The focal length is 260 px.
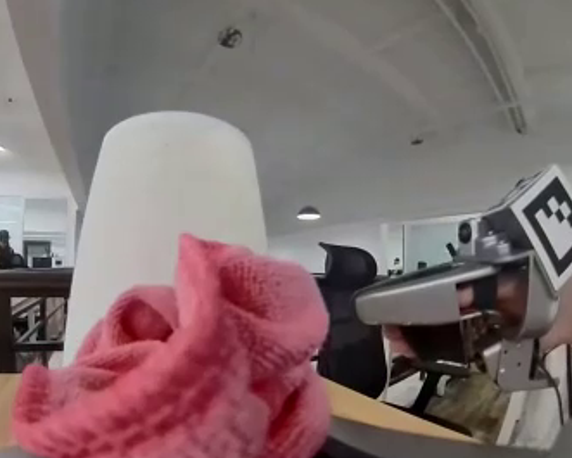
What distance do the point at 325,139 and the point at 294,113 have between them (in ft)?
2.874

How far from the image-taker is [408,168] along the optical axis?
4920 millimetres

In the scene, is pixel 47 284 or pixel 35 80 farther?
pixel 35 80

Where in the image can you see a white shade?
(154, 216)

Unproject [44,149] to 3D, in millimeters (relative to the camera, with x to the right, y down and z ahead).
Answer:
(-3795, -1549, 3111)

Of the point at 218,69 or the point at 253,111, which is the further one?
the point at 253,111

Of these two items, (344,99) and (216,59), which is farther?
(344,99)

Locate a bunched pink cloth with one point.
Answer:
(189, 382)

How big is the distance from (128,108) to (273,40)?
7.025 ft

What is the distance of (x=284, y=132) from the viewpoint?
14.041ft

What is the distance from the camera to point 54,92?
114.2cm

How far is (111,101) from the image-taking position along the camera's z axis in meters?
2.953

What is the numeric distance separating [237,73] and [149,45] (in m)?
1.054

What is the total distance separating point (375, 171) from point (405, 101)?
1.781 metres

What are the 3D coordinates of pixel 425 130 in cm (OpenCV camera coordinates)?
(228.3, -160.5, 420.4)

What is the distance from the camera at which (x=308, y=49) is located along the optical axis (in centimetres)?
274.8

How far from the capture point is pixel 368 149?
483.5 centimetres

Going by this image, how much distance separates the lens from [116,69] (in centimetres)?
250.2

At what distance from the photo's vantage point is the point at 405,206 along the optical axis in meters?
5.250
